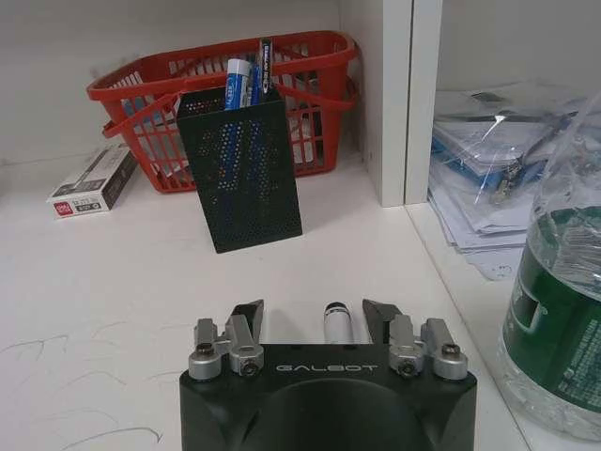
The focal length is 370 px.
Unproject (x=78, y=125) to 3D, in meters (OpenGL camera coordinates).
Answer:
(-0.302, 0.145, -0.508)

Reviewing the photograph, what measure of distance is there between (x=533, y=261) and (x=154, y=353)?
0.205m

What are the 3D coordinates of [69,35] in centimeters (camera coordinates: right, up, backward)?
(-27.5, 23.7, -44.4)

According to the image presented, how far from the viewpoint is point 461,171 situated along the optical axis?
304 mm

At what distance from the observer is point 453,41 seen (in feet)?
1.515

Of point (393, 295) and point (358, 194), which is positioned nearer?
point (393, 295)

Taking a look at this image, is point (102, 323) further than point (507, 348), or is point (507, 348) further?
point (102, 323)

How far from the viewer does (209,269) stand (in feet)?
0.925

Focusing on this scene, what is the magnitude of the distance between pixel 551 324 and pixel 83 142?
0.580 metres

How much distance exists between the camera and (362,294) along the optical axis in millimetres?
241

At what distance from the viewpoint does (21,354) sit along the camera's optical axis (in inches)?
9.26

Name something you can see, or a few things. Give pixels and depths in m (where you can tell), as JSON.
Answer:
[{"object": "black mesh pen holder", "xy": [245, 168]}, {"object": "green label", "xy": [555, 318], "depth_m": 0.121}, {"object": "small white box", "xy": [92, 178], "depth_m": 0.397}]

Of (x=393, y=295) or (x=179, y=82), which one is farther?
(x=179, y=82)

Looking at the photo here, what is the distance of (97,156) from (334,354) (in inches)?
16.99

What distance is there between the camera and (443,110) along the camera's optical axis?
1.358 feet

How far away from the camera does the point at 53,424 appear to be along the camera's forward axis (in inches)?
7.61

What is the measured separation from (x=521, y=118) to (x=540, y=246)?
0.699 ft

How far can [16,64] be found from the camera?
462 millimetres
